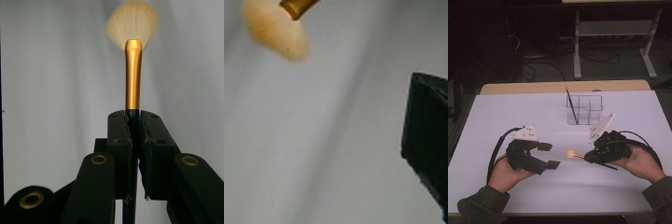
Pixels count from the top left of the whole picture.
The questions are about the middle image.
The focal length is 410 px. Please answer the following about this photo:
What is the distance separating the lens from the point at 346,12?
1.048ft

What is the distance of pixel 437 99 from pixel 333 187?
0.521 feet

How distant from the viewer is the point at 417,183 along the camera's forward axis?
0.266 m

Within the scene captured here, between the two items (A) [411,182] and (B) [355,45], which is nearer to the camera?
(A) [411,182]

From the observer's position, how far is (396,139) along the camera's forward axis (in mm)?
276

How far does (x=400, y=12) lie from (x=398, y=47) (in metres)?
0.039

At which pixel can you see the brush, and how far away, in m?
(279,23), 0.130 m

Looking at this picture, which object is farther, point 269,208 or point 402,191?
point 402,191

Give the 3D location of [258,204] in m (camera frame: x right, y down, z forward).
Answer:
(-0.042, 0.050, 0.221)

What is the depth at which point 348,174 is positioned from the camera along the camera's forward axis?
0.251m

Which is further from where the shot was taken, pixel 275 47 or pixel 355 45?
pixel 355 45

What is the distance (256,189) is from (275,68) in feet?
0.278

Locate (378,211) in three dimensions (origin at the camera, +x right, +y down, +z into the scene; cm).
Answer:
(2.2, 5.6, 24.7)

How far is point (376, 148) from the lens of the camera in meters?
0.267

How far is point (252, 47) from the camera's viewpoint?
0.889 ft

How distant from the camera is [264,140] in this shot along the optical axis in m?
0.240

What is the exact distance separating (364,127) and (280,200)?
7.6cm

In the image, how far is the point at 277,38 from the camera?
12.8 centimetres
